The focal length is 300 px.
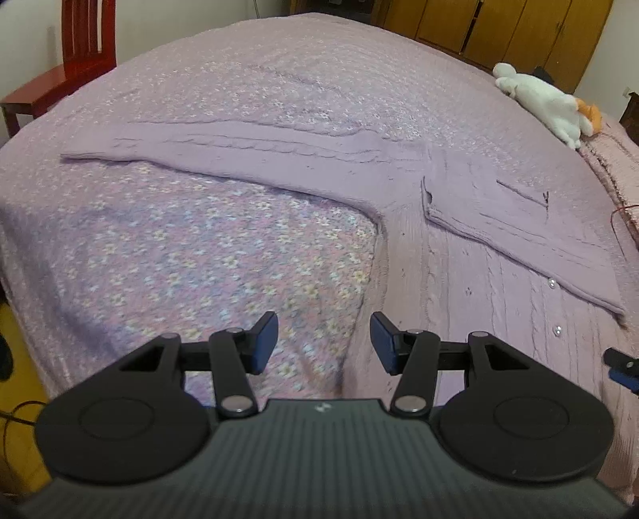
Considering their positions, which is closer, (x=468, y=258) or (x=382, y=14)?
(x=468, y=258)

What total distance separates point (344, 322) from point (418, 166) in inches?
9.73

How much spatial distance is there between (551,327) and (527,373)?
28.4cm

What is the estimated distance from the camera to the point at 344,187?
311 millimetres

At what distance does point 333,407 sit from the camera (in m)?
0.060

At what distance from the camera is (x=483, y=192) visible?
1.226ft

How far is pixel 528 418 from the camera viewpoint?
0.151ft

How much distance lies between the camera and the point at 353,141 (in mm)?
374

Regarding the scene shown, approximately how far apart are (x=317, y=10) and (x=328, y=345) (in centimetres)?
351.4

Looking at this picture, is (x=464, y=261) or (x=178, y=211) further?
(x=464, y=261)

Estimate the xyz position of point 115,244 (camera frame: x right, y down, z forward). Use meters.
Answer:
(-0.181, -0.003, 0.213)

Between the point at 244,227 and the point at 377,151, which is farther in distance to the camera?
the point at 377,151

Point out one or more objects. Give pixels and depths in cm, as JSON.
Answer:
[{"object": "cardigan", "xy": [479, 248], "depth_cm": 30.1}]

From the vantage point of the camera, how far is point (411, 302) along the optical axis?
0.243 m

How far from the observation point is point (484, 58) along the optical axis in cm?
195.9

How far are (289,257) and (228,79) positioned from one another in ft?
1.245

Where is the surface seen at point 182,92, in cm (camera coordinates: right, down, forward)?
(-22.7, -25.2, 39.2)

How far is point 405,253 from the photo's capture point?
0.273m
